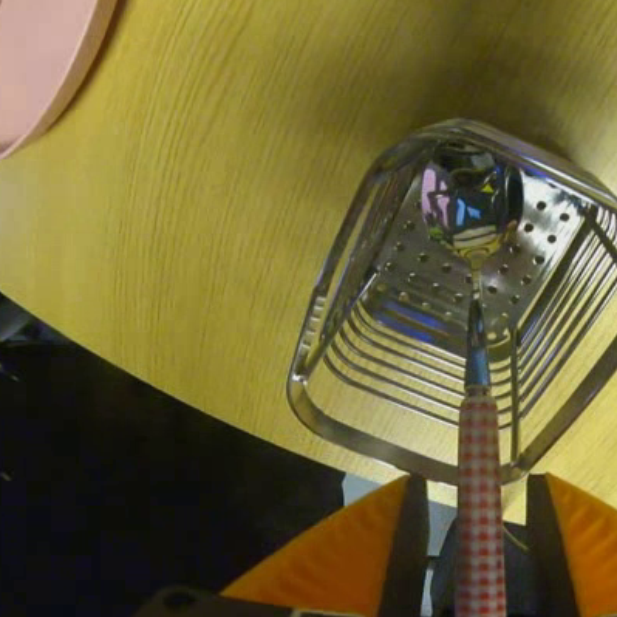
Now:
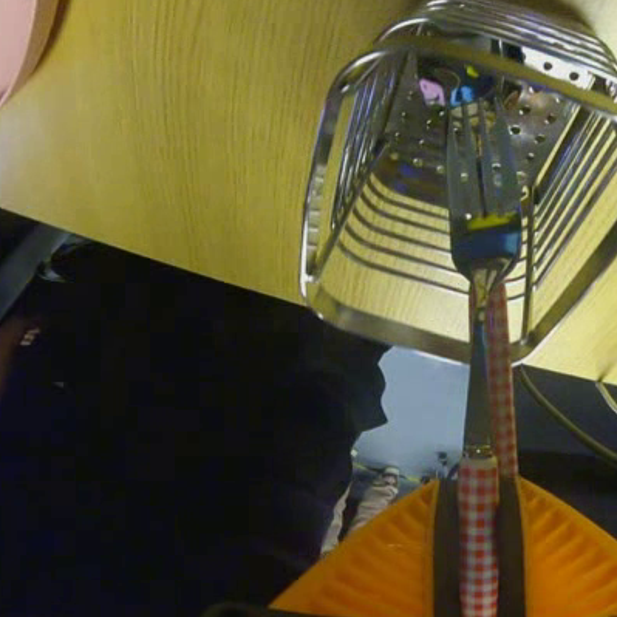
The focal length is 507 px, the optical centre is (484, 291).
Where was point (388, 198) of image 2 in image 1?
[373, 328]
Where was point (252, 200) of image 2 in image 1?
[225, 316]
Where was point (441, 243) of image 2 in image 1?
[411, 384]
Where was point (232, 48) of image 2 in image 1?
[240, 154]
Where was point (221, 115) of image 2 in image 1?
[213, 221]
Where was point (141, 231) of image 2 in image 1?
[103, 329]
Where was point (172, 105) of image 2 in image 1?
[166, 202]
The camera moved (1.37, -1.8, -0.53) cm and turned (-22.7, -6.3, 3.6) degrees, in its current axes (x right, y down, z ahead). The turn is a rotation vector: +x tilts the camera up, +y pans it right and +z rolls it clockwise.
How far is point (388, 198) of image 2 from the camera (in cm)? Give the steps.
In image 1: (373, 328)
Lens distortion: too large to triangulate
Depth by eye: about 23.2 cm
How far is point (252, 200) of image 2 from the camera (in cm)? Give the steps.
In image 1: (225, 316)
Lens distortion: too large to triangulate
Depth by eye: about 24.8 cm
